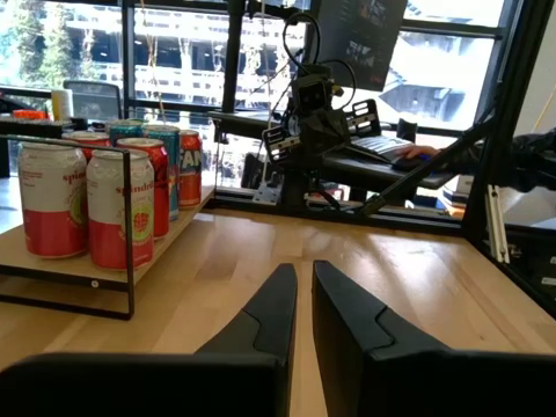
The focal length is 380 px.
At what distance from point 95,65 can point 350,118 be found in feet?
10.529

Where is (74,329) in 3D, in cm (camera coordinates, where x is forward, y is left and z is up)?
(36.1, 20.3, -12.1)

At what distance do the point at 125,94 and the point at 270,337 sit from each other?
3584 millimetres

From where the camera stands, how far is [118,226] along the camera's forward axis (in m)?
0.361

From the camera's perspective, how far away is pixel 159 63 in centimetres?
321.2

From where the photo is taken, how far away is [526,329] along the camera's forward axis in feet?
1.505

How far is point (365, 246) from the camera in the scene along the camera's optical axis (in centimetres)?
65.6

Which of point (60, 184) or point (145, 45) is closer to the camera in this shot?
point (60, 184)

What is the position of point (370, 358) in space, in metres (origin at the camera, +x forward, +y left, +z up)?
(0.059, -0.014, -0.023)

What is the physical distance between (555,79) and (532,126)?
0.409m

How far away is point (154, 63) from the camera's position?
3182mm

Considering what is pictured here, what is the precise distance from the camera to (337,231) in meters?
0.717

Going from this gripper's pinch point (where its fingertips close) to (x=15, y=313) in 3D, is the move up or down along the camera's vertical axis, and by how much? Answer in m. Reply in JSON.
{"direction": "down", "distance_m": 0.089}

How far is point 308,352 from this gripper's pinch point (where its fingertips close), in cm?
29.3

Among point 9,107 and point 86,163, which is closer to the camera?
point 86,163

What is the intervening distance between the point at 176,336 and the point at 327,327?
328mm

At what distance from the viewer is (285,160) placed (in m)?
0.600

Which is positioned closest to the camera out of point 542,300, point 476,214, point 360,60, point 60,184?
point 60,184

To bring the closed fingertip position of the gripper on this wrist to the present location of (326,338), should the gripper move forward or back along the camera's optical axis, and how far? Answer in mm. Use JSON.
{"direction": "back", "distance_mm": 26}

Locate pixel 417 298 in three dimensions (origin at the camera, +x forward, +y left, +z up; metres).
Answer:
(0.503, -0.184, -0.119)

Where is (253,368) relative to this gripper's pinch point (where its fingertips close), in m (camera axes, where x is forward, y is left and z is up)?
(-0.076, 0.007, 0.005)

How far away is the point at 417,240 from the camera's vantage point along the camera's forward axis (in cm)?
71.7

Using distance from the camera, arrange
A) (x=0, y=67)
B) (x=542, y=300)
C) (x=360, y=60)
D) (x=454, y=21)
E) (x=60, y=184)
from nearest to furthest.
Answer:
(x=60, y=184) → (x=542, y=300) → (x=360, y=60) → (x=0, y=67) → (x=454, y=21)

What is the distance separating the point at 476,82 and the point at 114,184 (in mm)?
3771

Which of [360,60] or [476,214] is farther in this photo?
[360,60]

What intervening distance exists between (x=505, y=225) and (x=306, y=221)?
402 millimetres

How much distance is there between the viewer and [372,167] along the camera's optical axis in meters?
1.002
